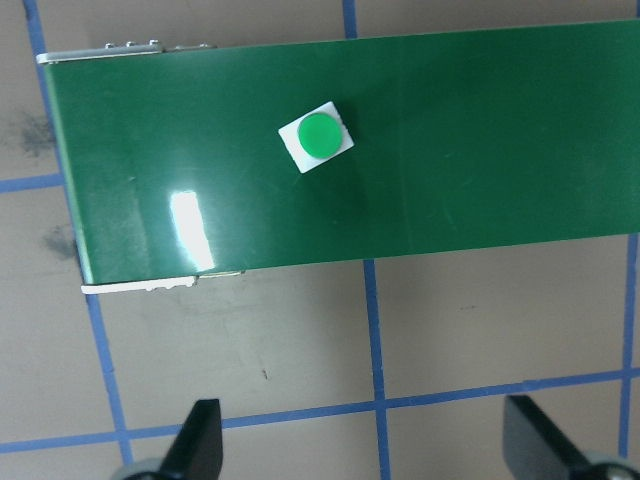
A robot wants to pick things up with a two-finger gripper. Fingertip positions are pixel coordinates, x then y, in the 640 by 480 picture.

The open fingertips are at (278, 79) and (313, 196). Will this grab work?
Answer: No

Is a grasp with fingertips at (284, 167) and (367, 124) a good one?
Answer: Yes

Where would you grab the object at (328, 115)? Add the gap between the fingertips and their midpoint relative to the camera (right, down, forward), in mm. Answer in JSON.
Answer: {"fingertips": [[278, 168], [364, 98]], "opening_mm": 75, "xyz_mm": [-3, -70, 313]}

